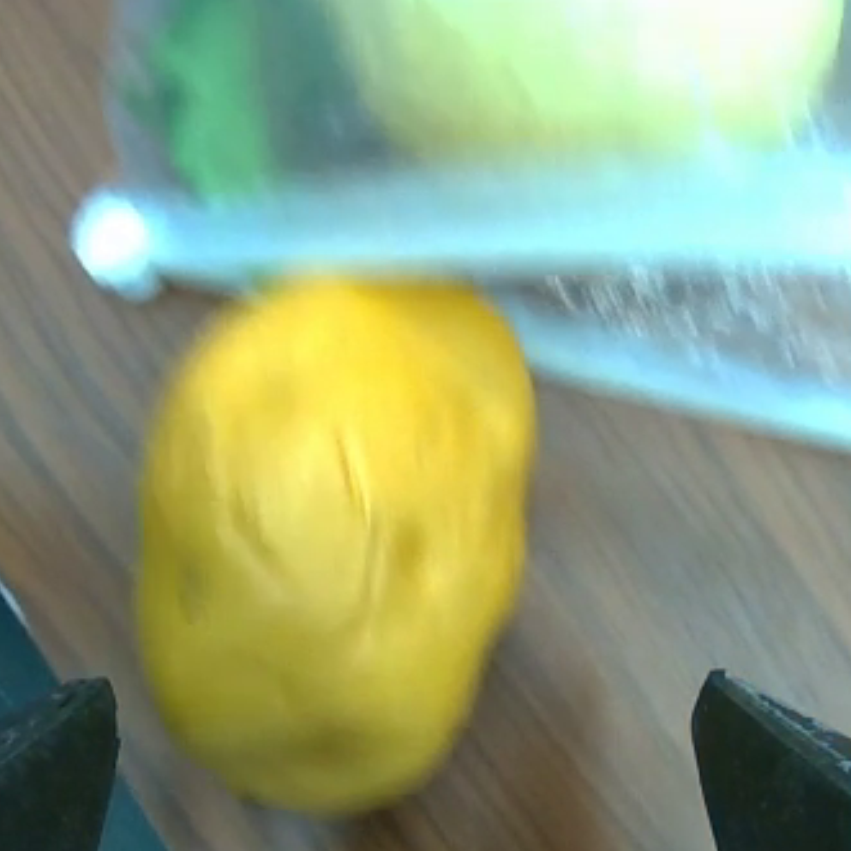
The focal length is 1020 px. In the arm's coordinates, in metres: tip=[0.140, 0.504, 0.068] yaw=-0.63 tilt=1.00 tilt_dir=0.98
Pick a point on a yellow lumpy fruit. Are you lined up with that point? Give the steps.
Yellow lumpy fruit: at (327, 538)
Spot straight below the gripper: (402, 700)
Gap right in the picture ≈ -0.009 m
Gap up in the picture ≈ 0.023 m
Picture right, in the arm's axes = (cos(yaw), sin(yaw)) = (cos(-0.63), sin(-0.63)) = (0.808, -0.589)
Picture up, in the arm's axes = (-sin(yaw), cos(yaw)) = (0.589, 0.808)
Move = gap right × picture right + gap up × picture up = -0.009 × (0.808, -0.589) + 0.023 × (0.589, 0.808) = (0.006, 0.024) m
New position = tip + move = (0.140, 0.504) + (0.006, 0.024) = (0.146, 0.528) m
Distance to move = √(0.006² + 0.024²) = 0.025 m
Lined up (within 0.02 m)? 0.025 ≥ 0.02, so no
